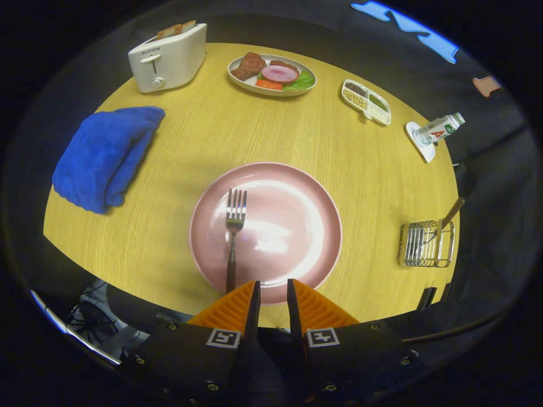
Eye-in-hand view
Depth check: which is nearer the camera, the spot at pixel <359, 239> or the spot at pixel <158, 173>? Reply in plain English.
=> The spot at pixel <359, 239> and the spot at pixel <158, 173> differ in depth, and the closer of them is the spot at pixel <158, 173>.
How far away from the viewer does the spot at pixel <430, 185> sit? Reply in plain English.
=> The scene depth at the spot at pixel <430, 185> is 39.3 cm.
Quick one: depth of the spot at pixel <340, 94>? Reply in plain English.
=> The camera sees the spot at pixel <340, 94> at a depth of 38.8 cm.
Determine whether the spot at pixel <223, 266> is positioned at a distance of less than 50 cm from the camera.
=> yes
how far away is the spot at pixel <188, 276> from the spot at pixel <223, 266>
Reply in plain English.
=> The segment joining the spot at pixel <223, 266> and the spot at pixel <188, 276> has a length of 5.4 cm.
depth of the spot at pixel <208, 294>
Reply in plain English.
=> From where the picture was taken, the spot at pixel <208, 294> is about 21.1 cm away.
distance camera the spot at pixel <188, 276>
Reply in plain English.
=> Along the camera's viewing axis, the spot at pixel <188, 276> is 21.0 cm out.
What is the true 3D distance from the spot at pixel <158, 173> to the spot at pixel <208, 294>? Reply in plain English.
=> In the real scene, the spot at pixel <158, 173> and the spot at pixel <208, 294> are separated by 20.8 cm, point to point.
